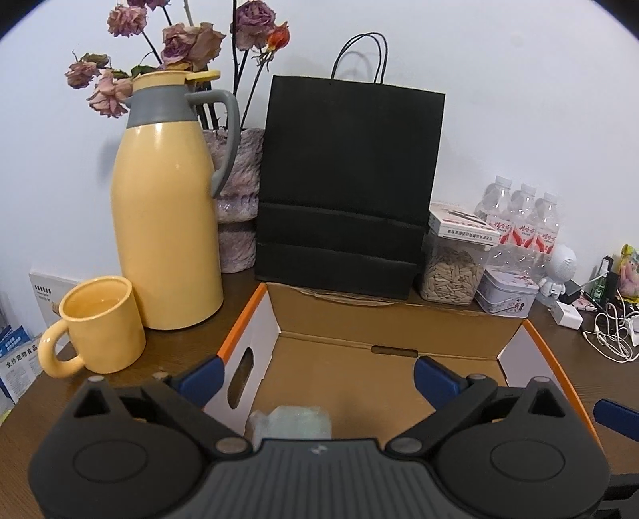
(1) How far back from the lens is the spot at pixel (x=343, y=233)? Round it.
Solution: 44 cm
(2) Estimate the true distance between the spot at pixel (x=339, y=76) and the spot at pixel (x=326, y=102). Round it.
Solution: 13 cm
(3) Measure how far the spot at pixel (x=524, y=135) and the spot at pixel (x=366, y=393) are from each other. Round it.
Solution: 55 cm
